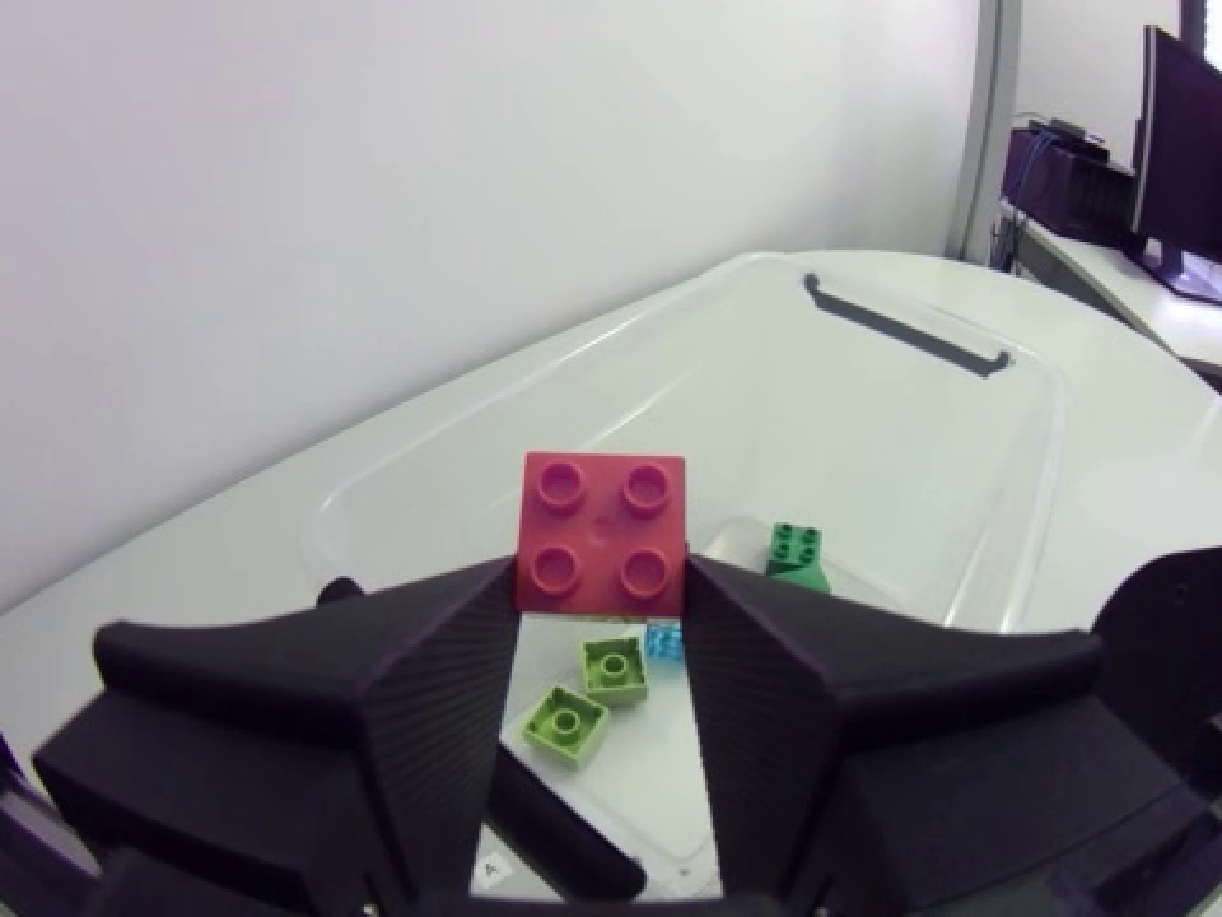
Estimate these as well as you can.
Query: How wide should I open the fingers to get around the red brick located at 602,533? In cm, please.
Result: 3.0 cm
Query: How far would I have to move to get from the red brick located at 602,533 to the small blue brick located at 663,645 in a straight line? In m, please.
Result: 0.222 m
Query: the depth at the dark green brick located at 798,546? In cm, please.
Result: 33.5 cm
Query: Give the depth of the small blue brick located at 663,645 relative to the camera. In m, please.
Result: 0.297 m
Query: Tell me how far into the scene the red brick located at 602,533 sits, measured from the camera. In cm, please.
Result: 10.4 cm
